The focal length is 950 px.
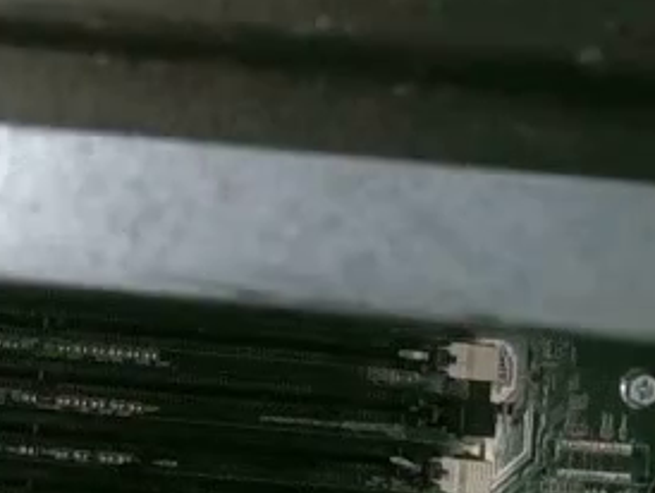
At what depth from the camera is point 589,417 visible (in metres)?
0.20

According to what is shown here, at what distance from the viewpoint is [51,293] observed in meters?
0.04

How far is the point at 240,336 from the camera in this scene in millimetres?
186

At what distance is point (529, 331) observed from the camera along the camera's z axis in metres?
0.04

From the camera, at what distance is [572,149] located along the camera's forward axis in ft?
0.14

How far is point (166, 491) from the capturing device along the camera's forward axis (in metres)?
0.18

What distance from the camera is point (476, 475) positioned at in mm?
183

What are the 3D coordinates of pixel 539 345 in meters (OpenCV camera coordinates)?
(0.041, 0.020, 0.201)

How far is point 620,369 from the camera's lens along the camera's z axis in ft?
0.67

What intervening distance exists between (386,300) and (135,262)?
0.035ft

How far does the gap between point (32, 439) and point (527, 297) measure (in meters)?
0.15

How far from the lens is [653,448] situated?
0.20m

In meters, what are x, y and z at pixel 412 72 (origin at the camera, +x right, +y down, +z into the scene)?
(0.003, -0.007, 0.041)

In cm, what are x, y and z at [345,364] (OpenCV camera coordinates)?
(0.3, 2.3, 19.0)

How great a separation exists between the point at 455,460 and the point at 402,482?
0.042 ft
